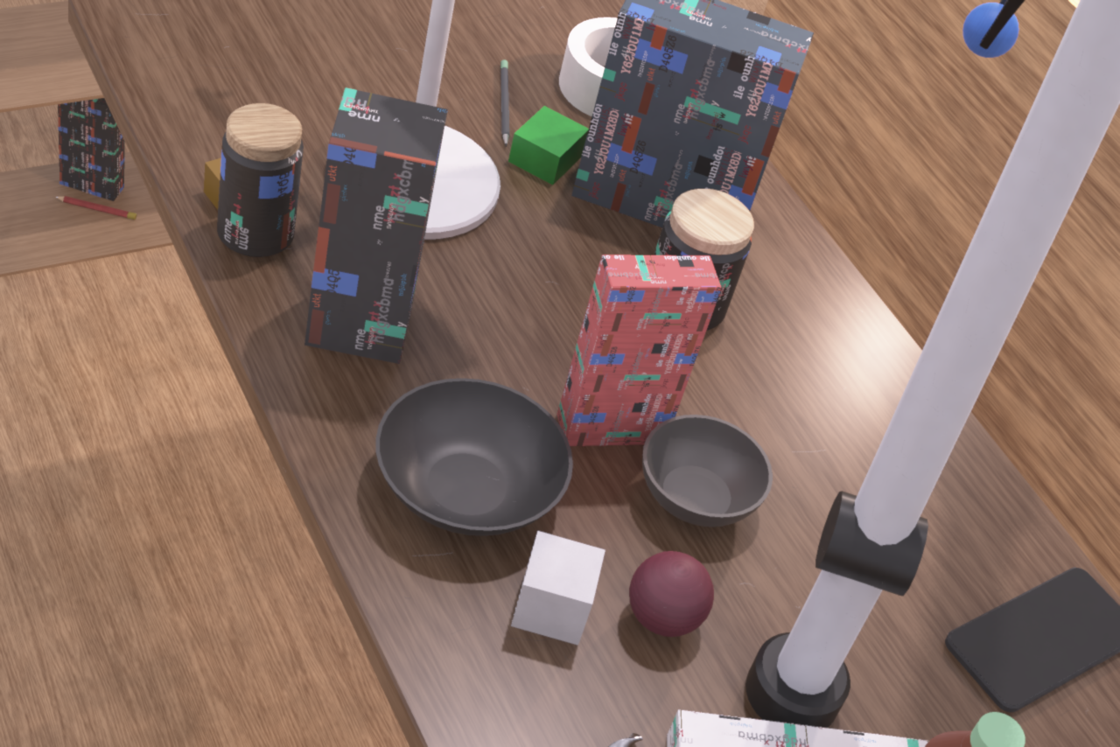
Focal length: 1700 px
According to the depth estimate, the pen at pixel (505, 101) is 1.65 meters from the camera.
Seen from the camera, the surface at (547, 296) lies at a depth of 1.48 meters.
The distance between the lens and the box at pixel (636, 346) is 1.29 meters.
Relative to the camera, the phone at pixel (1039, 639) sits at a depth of 1.31 meters.
